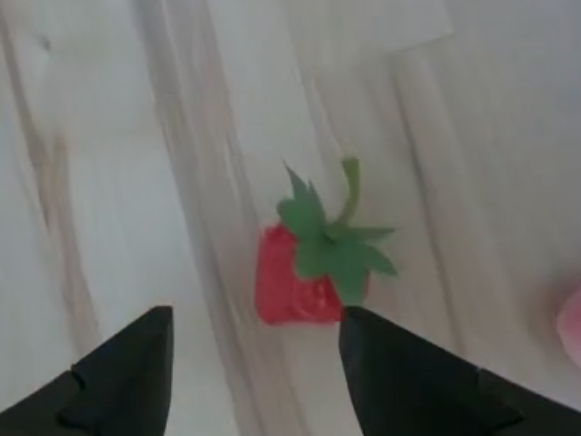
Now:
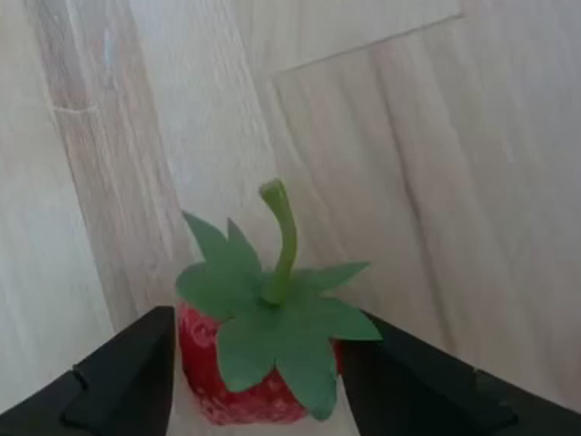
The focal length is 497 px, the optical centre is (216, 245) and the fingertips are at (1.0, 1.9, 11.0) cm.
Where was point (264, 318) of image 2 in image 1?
[325, 246]
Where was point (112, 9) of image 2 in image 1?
[200, 29]
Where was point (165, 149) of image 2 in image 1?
[235, 123]
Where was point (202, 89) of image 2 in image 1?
[263, 84]
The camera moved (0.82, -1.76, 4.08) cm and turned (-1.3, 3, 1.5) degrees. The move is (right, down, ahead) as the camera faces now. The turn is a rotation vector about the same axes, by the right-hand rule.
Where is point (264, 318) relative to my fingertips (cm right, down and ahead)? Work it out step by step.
Match in image 1: (325, 246)
Lens distortion: small
With the camera's turn undone = (325, 246) rotated by (1.3, -3, -1.5) degrees = (298, 232)
Parallax in y = 232 - 318 = -86 px
Pixels from centre = 232 - 245 = -13 px
Depth = (focal length * move down - pixels from centre * move ahead) / parallax = (497 * (-1.76) - (-13) * 4.08) / (-86) = (-874.72 - (-53.04)) / (-86) = -821.68 / (-86) = 9.6 cm
Right of the camera = (x - centre x) * depth / focal length = (264 - 216) * 9.6 / 497 = 0.9 cm
Down from the camera = (y - centre y) * depth / focal length = (318 - 245) * 9.6 / 497 = 1.4 cm
From the fingertips = (right, down, depth) - fingertips = (0.9, 1.4, 9.6) - (1.0, 1.9, 11.0) = (-0.1, -0.5, -1.4) cm
Between the fingers? yes
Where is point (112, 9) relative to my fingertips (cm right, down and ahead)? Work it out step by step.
Match in image 1: (200, 29)
Lens distortion: small
With the camera's turn undone = (200, 29) rotated by (1.3, -3, -1.5) degrees = (168, 16)
Parallax in x = 168 - 112 = 56 px
Pixels from centre = 168 - 216 = -48 px
Depth = (focal length * move right - pixels from centre * move ahead) / parallax = (497 * 0.82 - (-48) * 4.08) / 56 = (407.54 - (-195.84)) / 56 = 603.38 / 56 = 10.8 cm
Right of the camera = (x - centre x) * depth / focal length = (112 - 216) * 10.8 / 497 = -2.3 cm
Down from the camera = (y - centre y) * depth / focal length = (9 - 245) * 10.8 / 497 = -5.1 cm
From the fingertips = (right, down, depth) - fingertips = (-2.3, -5.1, 10.8) - (1.0, 1.9, 11.0) = (-3.3, -7.0, -0.2) cm
Between the fingers? no
